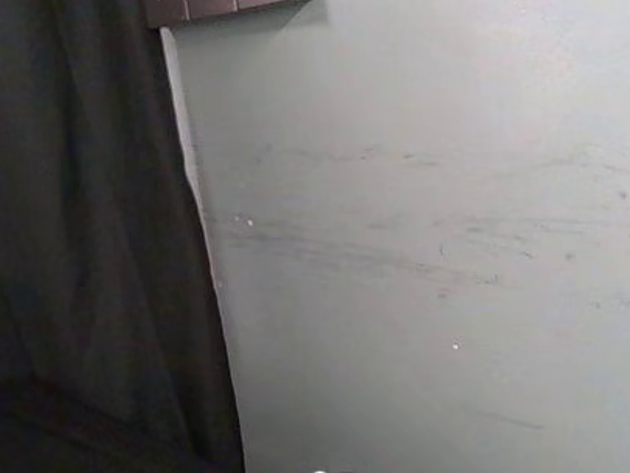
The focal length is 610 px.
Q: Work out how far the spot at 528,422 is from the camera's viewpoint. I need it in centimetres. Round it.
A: approximately 77 centimetres
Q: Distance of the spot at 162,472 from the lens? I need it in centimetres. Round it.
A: approximately 65 centimetres
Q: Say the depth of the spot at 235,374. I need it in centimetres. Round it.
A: approximately 107 centimetres
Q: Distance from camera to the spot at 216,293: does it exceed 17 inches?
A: yep
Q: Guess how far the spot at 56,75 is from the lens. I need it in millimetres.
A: approximately 848 millimetres
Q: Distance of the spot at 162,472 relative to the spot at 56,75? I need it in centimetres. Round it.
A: approximately 56 centimetres
